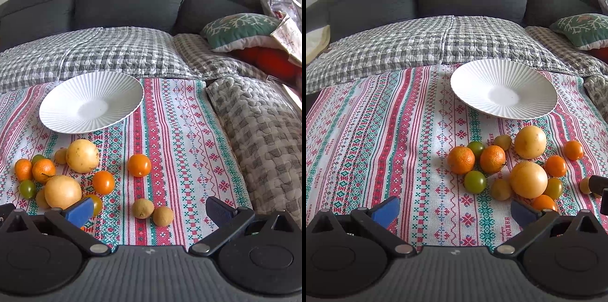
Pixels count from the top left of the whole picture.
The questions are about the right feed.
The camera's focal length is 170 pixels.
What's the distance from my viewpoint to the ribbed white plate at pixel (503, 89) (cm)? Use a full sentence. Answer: From where the picture was taken, the ribbed white plate at pixel (503, 89) is about 34.8 cm away.
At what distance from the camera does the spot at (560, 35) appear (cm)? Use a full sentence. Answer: The spot at (560, 35) lies at roughly 55.1 cm from the camera.
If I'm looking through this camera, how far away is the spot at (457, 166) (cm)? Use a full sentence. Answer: Relative to the camera, the spot at (457, 166) sits at a depth of 22.2 cm.
